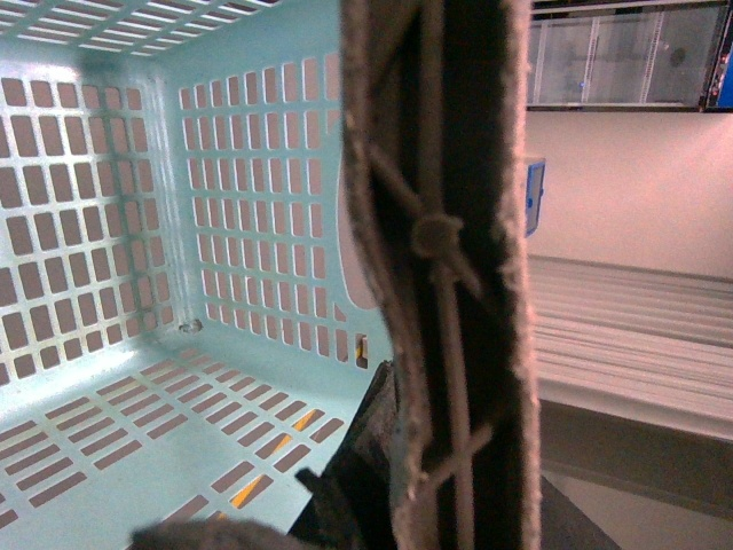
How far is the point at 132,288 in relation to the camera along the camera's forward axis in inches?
12.52

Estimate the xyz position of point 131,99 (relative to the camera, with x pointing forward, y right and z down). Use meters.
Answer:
(0.289, -0.150, -0.116)

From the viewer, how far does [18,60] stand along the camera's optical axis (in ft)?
0.787

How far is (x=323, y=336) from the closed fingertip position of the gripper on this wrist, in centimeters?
19.9

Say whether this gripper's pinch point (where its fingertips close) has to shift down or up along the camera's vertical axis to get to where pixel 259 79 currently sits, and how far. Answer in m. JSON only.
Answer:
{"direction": "up", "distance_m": 0.133}

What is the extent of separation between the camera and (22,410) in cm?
27.4

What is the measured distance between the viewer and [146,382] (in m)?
0.306

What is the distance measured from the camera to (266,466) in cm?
24.2

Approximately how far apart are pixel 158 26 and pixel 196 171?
0.313ft

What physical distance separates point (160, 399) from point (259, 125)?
0.183m

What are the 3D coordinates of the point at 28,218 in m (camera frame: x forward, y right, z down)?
(0.259, -0.194, -0.036)

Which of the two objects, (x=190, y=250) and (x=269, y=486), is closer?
(x=269, y=486)

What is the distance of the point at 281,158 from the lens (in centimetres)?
27.4

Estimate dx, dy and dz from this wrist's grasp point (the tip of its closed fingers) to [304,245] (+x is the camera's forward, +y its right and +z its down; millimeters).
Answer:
(182, -48, -40)

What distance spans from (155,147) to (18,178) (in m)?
0.082

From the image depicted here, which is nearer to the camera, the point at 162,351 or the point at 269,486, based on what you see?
the point at 269,486

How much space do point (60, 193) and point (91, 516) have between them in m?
0.180

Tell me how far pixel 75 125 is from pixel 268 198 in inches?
4.72

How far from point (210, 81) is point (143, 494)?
0.773 feet

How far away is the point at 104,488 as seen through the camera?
0.232 meters

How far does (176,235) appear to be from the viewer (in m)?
0.331

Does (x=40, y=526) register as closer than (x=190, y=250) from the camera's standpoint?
Yes

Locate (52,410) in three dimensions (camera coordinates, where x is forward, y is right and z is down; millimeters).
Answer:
(280, -194, 80)

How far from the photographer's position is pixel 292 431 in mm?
264
